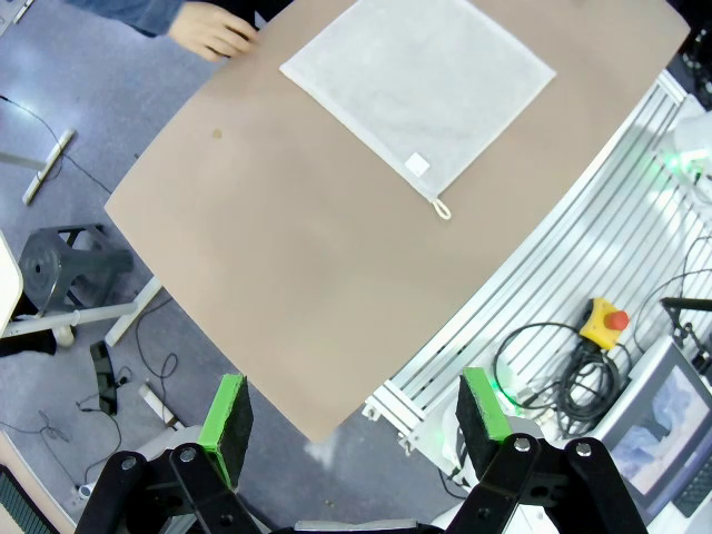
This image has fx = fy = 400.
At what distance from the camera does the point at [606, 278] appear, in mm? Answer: 722 millimeters
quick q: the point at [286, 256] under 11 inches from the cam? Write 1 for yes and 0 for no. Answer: 0
